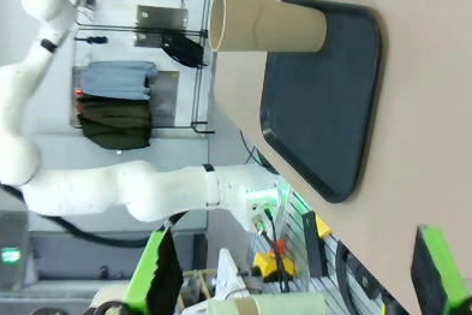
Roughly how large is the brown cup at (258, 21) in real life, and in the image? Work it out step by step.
Physical span ≈ 16.7 cm
Edge pixels: (210, 21), (326, 21)
Span in the image = 326 - 210 = 116 px
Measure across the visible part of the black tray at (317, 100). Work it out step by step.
Physical span ≈ 26.2 cm
Edge pixels: (306, 179), (332, 3)
Span in the image = √((332 - 306)² + (179 - 3)²) = 178 px
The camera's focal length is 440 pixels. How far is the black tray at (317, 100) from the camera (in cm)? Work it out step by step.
Distance = focal length · physical span / span in the image = 440 · 26.2 / 178 = 64.8 cm
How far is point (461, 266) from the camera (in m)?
0.376
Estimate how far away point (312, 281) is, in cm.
95.4
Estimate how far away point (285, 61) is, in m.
0.749
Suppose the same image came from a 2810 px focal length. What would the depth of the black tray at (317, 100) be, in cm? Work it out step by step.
Distance = focal length · physical span / span in the image = 2810 · 26.2 / 178 = 413.6 cm
